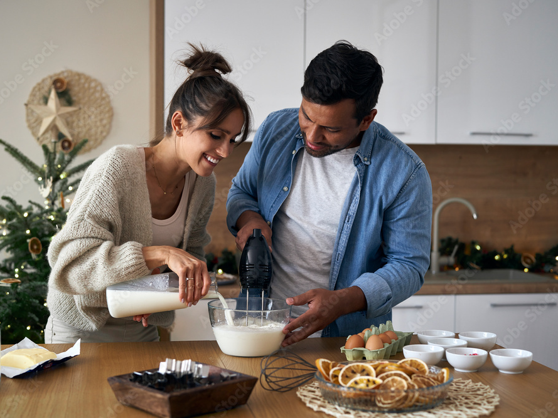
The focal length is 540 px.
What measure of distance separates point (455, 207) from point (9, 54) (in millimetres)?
2666

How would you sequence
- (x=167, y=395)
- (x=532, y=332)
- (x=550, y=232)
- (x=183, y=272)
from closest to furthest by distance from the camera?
1. (x=167, y=395)
2. (x=183, y=272)
3. (x=532, y=332)
4. (x=550, y=232)

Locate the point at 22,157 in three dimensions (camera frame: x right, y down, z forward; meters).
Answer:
(-1.13, -0.23, 2.36)

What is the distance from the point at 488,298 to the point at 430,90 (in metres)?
1.08

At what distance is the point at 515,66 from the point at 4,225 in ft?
8.52

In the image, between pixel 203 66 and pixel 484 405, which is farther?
pixel 203 66

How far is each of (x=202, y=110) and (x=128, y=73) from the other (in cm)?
179

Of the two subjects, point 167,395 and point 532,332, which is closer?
point 167,395

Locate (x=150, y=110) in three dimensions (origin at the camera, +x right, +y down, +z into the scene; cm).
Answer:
(-68, -52, 286)

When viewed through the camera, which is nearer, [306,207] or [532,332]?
[306,207]

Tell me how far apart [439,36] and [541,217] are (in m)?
1.32

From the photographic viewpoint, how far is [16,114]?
2953 mm

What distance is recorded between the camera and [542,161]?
331cm

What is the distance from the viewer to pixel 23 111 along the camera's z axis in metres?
2.96

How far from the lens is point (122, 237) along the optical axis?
1401 mm

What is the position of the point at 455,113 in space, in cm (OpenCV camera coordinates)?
(91, -49, 282)

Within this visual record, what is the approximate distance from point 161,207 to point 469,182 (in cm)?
226

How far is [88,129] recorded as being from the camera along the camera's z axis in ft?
9.88

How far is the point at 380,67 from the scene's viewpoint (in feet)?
4.99

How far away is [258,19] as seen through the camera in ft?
8.66

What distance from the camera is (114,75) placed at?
9.95ft

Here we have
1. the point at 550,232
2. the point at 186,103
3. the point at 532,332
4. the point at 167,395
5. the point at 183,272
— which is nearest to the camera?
the point at 167,395

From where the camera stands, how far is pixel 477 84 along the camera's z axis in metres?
2.82
